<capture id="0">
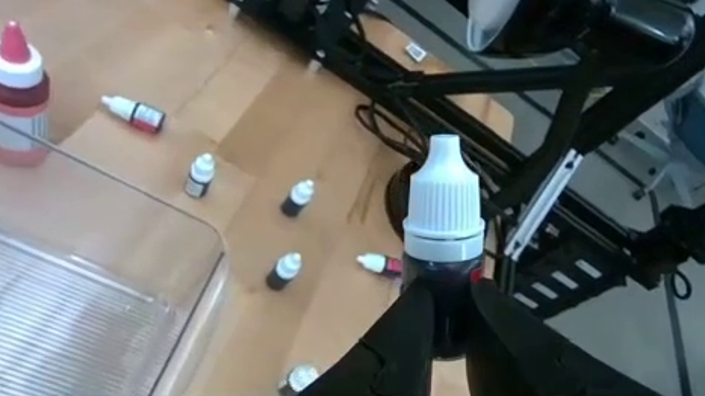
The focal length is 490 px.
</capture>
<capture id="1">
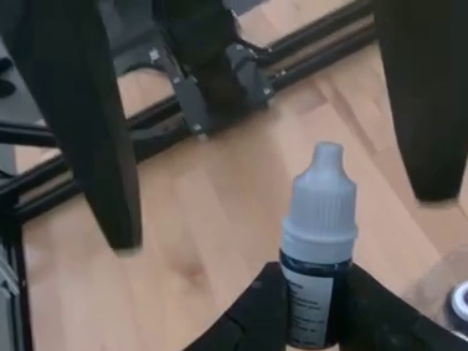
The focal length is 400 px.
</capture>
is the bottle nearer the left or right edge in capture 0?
Left.
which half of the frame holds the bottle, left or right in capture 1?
Right.
